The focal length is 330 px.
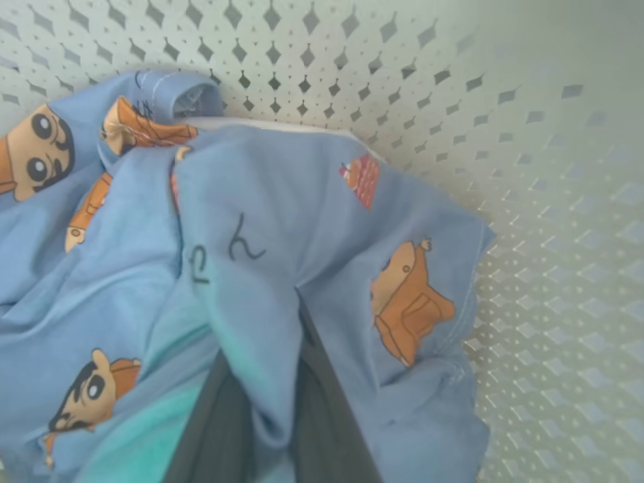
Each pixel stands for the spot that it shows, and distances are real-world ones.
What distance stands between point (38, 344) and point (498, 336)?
234 millimetres

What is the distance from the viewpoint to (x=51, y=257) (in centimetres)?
13.3

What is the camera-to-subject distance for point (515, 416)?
0.656ft

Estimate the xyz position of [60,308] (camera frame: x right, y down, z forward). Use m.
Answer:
(-0.106, 0.028, 0.122)

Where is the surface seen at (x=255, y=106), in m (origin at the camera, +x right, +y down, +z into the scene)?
(-0.028, -0.057, 0.138)

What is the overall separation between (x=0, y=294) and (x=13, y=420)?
5.3 cm

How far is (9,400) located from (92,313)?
5.4cm

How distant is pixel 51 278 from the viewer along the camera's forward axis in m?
0.128

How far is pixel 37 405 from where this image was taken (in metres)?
0.121

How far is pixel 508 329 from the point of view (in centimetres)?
20.2

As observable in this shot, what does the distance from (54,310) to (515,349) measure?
234 millimetres

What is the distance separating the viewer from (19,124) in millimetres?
120

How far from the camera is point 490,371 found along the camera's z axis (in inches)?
8.12

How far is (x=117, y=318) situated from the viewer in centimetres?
11.8

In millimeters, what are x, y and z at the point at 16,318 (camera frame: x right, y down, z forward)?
(-130, 33, 125)

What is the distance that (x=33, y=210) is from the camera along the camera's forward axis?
127mm

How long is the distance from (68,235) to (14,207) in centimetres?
2.4
